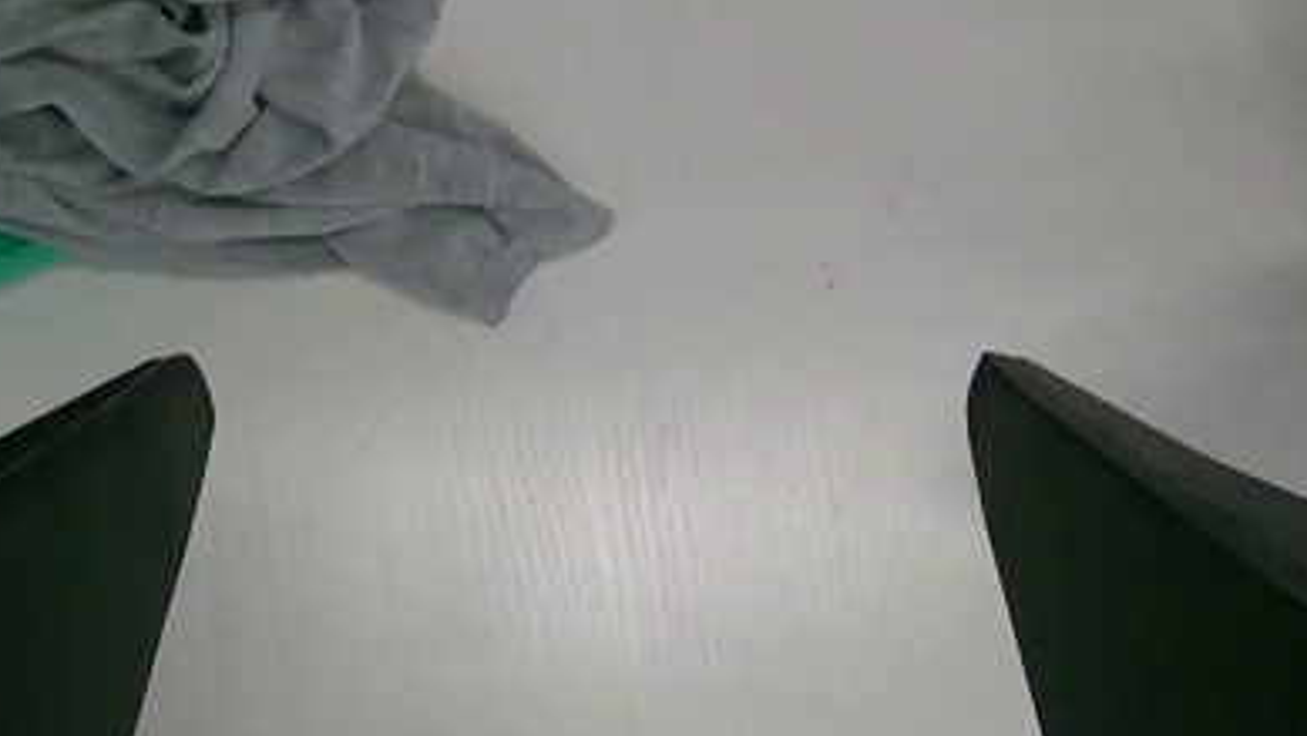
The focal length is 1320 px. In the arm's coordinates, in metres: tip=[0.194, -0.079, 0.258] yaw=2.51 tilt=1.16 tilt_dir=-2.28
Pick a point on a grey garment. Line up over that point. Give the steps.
Grey garment: pixel (176, 5)
Going straight down, the gripper lands at: (445, 509)
Gap right in the picture ≈ -0.076 m
Gap up in the picture ≈ 0.118 m
Picture right, in the arm's axes = (cos(yaw), sin(yaw)) = (cos(2.51), sin(2.51)) = (-0.807, 0.590)
Picture up, in the arm's axes = (-sin(yaw), cos(yaw)) = (-0.590, -0.807)
Move = gap right × picture right + gap up × picture up = -0.076 × (-0.807, 0.590) + 0.118 × (-0.590, -0.807) = (-0.008, -0.140) m
Target = tip + move = (0.194, -0.079) + (-0.008, -0.140) = (0.186, -0.219) m
Distance to move = √((-0.008)² + (-0.140)²) = 0.140 m
Lined up already (within 0.02 m)? 0.140 ≥ 0.02, so no
